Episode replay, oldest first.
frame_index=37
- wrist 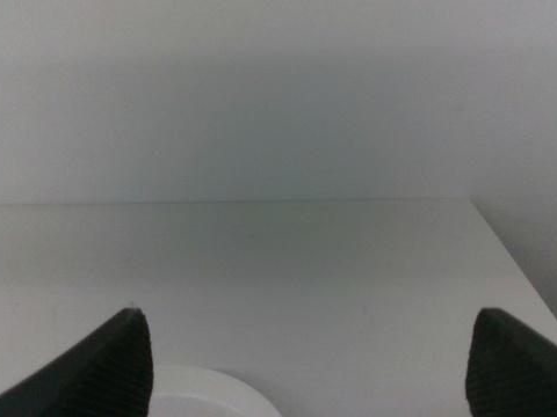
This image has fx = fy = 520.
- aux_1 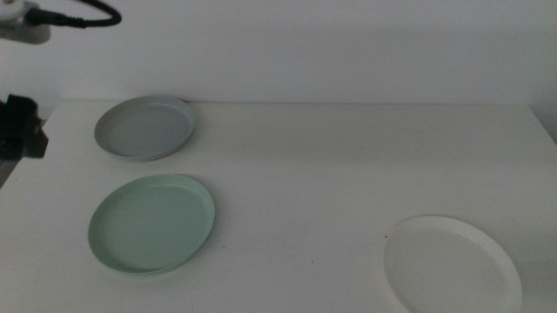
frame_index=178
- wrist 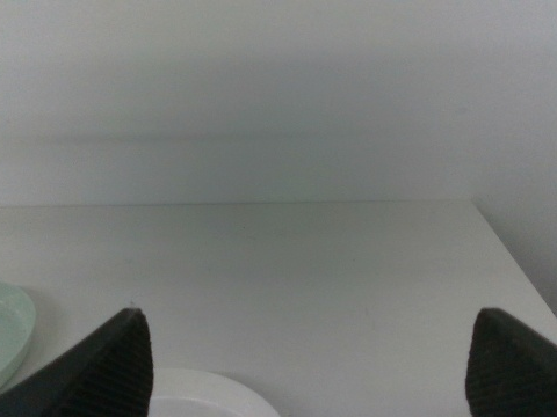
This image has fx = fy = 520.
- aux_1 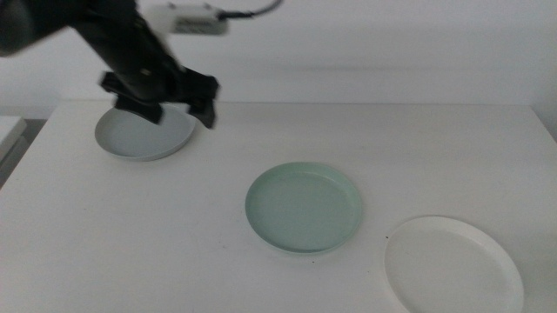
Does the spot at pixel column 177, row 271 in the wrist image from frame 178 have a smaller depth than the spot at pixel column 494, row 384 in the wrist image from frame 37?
No
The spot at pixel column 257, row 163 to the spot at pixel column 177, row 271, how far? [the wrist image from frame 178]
Approx. 7.4 inches
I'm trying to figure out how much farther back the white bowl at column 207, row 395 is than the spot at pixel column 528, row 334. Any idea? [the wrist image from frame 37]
Approx. 10.3 inches
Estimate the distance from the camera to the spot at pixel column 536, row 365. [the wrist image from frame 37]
Approx. 3.5 inches
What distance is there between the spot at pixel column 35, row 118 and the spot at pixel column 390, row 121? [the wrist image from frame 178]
Approx. 16.6 inches
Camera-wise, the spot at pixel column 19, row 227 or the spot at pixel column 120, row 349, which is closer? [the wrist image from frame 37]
The spot at pixel column 120, row 349
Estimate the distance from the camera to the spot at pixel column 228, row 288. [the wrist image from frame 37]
Approx. 19.4 inches
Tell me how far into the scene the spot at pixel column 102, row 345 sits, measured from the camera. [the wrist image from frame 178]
Approx. 3.8 inches
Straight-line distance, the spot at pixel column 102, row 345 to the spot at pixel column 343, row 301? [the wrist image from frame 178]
Approx. 15.4 inches
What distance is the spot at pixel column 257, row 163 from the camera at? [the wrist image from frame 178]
Approx. 25.5 inches
